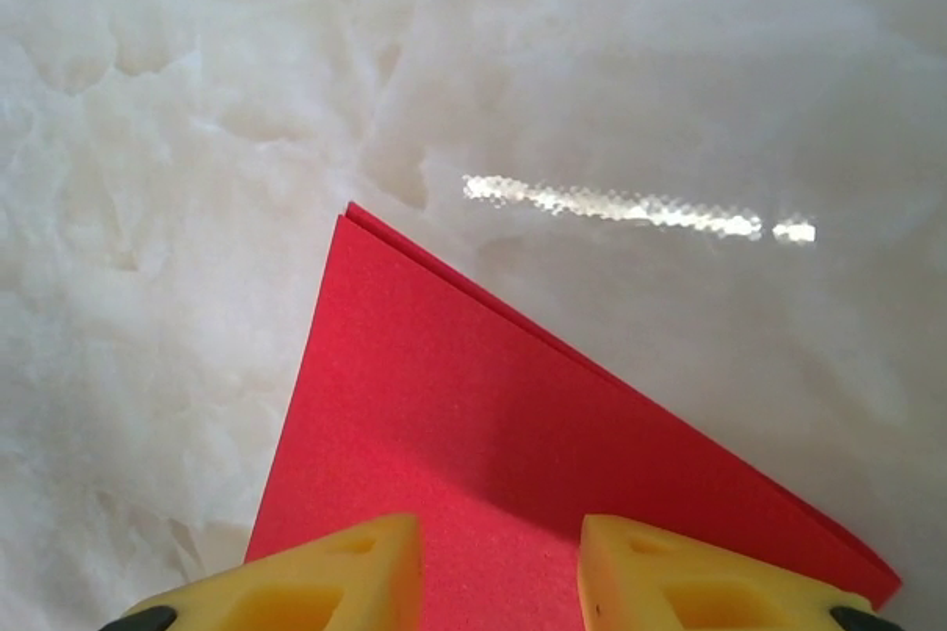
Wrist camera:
Prompt: Sideways, where's the red paper at [471, 400] compared to the fingertips in millimeters?
Response: left 5

Prompt: distance camera the red paper at [471, 400]
Measure in millimeters. Digits only.
Response: 99

